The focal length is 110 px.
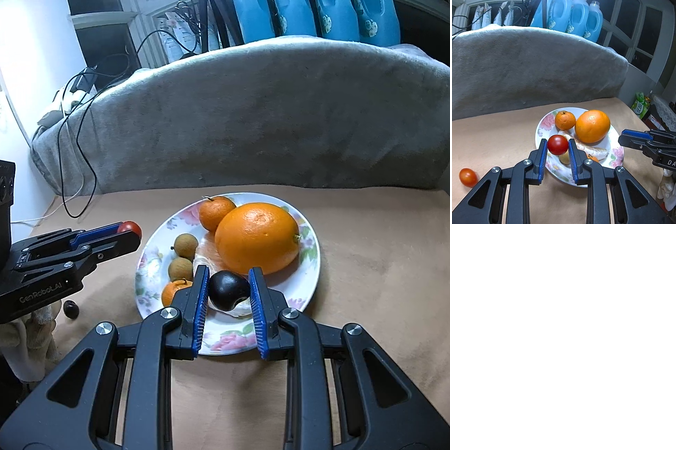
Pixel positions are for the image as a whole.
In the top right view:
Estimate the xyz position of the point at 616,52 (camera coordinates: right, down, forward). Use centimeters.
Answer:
(84.5, -93.7, 133.1)

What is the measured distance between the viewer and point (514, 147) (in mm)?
169

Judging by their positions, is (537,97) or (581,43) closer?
(581,43)

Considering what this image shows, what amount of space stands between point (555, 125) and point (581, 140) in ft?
0.203

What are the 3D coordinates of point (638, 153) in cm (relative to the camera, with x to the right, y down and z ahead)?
(20.5, 11.0, 22.2)

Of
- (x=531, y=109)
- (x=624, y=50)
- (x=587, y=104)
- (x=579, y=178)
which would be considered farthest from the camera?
(x=624, y=50)

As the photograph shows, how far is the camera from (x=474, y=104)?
0.550 feet

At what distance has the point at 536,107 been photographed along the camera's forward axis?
0.877 ft

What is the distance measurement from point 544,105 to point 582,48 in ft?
0.577

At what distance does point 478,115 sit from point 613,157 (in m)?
0.310

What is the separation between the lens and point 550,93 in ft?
0.863

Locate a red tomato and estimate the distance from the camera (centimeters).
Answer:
[557, 144], 11.1 centimeters

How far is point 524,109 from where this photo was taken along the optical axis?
0.819 ft

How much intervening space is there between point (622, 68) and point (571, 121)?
299mm

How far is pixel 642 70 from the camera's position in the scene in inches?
54.94

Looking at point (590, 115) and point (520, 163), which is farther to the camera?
point (590, 115)

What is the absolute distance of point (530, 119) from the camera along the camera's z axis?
232 mm

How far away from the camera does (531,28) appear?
0.141m
